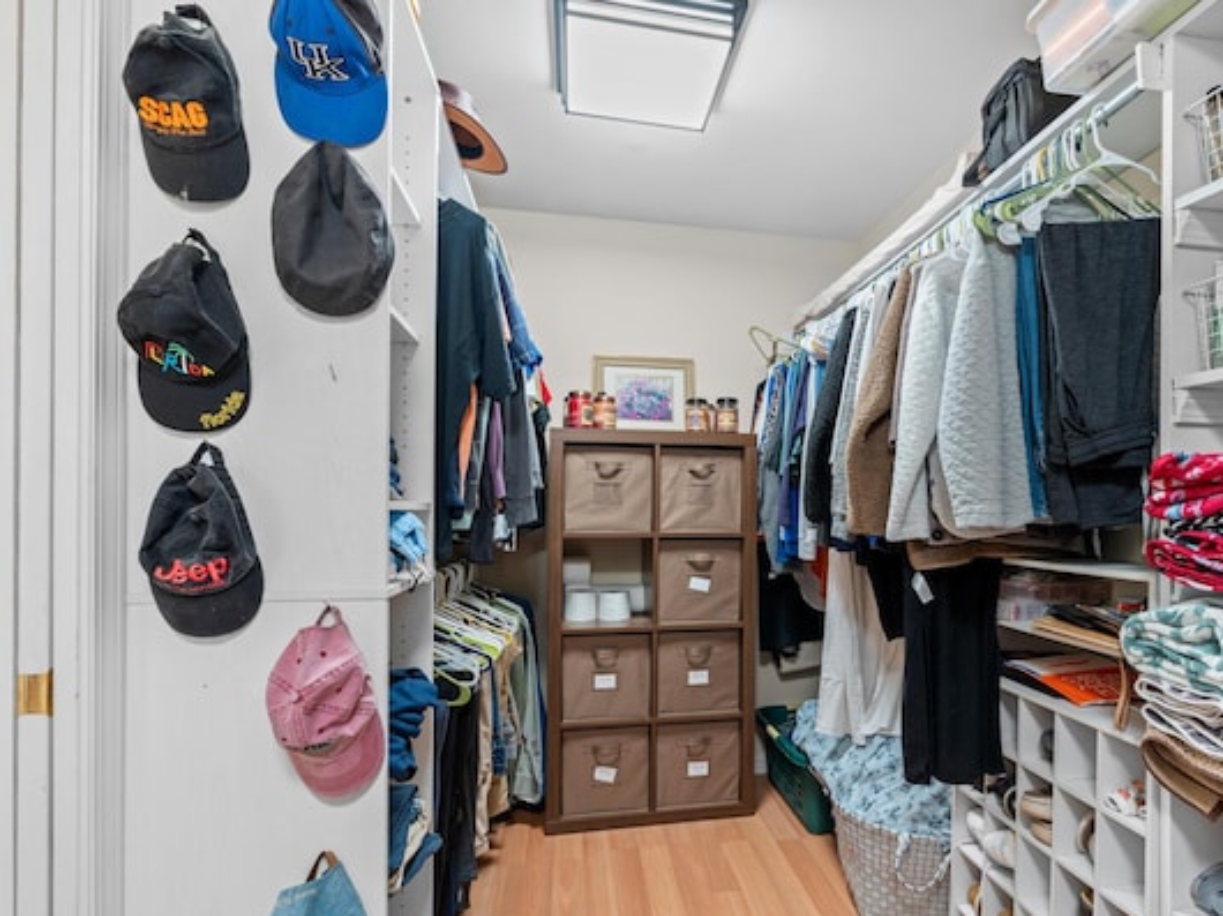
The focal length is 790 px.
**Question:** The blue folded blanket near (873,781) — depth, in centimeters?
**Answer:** Its depth is about 192.2 cm.

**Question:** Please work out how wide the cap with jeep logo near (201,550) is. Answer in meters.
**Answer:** About 0.154 m.

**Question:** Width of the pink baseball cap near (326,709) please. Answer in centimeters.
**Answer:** My estimate is 14.9 cm.

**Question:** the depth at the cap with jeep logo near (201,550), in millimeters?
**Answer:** 1055 mm from the camera.

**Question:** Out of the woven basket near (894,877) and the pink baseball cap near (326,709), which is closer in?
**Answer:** The pink baseball cap is nearer the lens.

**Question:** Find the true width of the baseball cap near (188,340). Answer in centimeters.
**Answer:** roughly 16.0 cm

